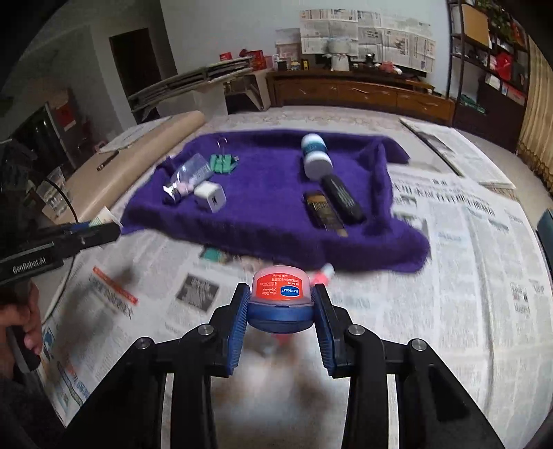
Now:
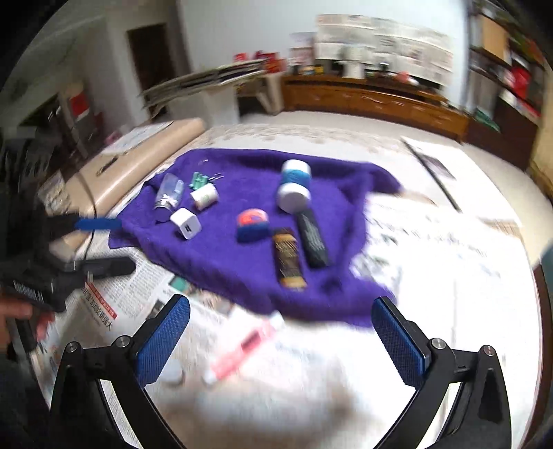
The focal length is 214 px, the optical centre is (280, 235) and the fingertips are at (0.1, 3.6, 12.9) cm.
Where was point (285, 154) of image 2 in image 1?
[301, 131]
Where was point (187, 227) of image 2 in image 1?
[213, 199]
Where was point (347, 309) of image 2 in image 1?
[395, 251]
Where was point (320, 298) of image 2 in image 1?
[370, 242]
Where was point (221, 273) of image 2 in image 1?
[267, 230]
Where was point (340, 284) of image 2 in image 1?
[388, 225]
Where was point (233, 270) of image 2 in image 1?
[278, 226]
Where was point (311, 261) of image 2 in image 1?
[346, 218]
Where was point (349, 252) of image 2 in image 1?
[385, 202]
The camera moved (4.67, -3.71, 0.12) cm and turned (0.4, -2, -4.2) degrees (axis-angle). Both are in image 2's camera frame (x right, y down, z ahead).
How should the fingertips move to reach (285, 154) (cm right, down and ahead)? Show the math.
In image 1: (301, 131)
Lens distortion: too large to triangulate
Depth by eye: about 30.7 cm
Right of the camera: about 0.7 cm
Down from the camera: about -12.3 cm
From the fingertips = (right, down, depth) - fingertips = (0.7, -12.3, 30.7) - (0.1, 3.6, 12.9) = (0.6, -15.9, 17.8) cm
Between the fingers? no
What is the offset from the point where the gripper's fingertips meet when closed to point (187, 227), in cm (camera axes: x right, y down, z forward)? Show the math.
In image 1: (213, 199)
Lens distortion: too large to triangulate
Depth by eye: about 24.5 cm
Right of the camera: about -11.5 cm
Down from the camera: about -1.0 cm
From the fingertips = (right, down, depth) - fingertips = (-11.5, -1.0, 24.5) - (0.1, 3.6, 12.9) = (-11.6, -4.6, 11.6) cm
Between the fingers? no
